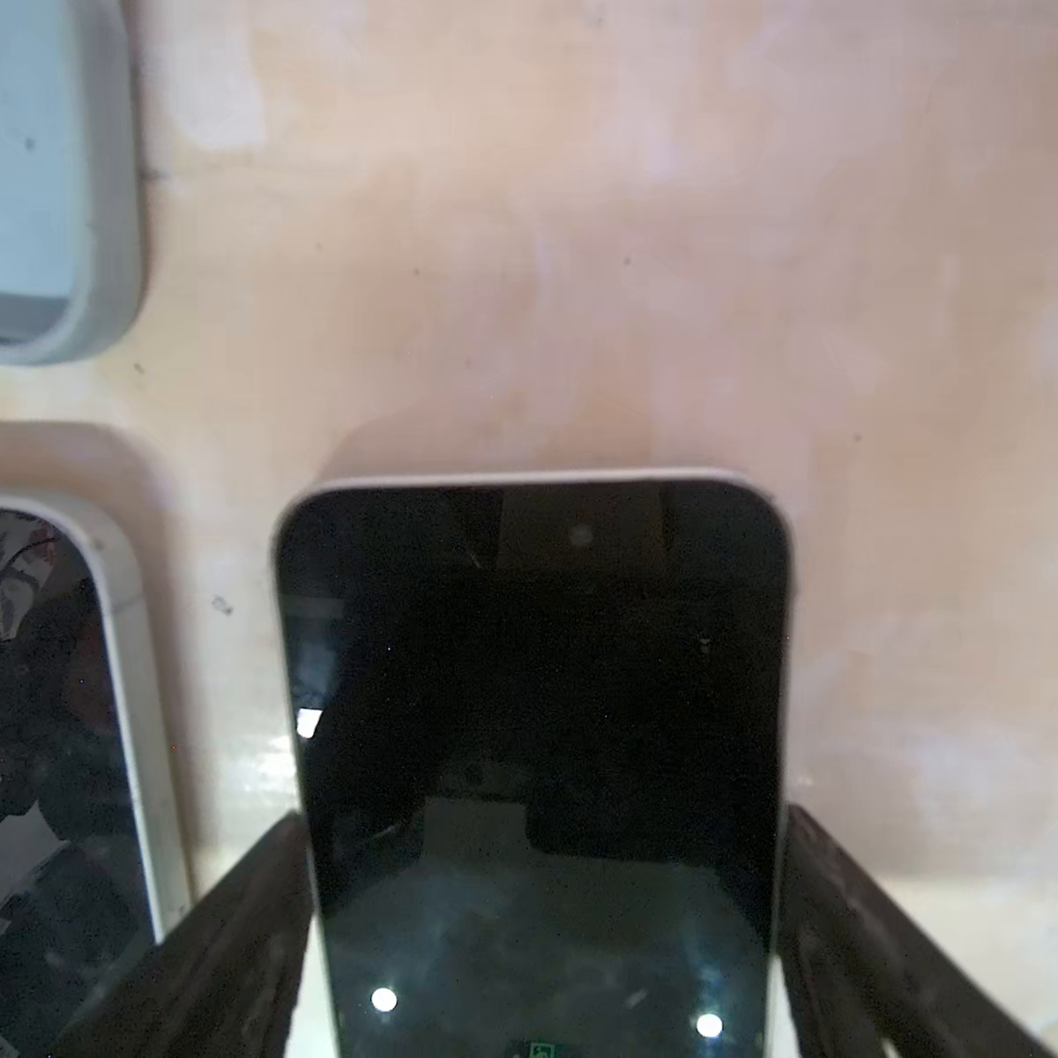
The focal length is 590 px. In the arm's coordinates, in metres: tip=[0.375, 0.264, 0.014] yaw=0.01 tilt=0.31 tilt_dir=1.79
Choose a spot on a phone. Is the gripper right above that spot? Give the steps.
Phone: at (538, 637)
Spot straight below the gripper: (533, 840)
Offset right in the image ≈ 0.000 m
Offset up in the image ≈ 0.035 m
Image right, in the arm's axes = (cos(yaw), sin(yaw)) = (cos(0.01), sin(0.01)) = (1.000, 0.010)
Image up, in the arm's axes = (-sin(yaw), cos(yaw)) = (-0.010, 1.000)
Move = offset right * image right + offset up * image up = 0.000 * (1.000, 0.010) + 0.035 * (-0.010, 1.000) = (0.000, 0.035) m
Goal = tip + move = (0.375, 0.264) + (0.000, 0.035) = (0.375, 0.299) m
Distance to move = sqrt(0.000^2 + 0.035^2) = 0.035 m
Lined up (within 0.02 m)? 0.035 >= 0.02, so no
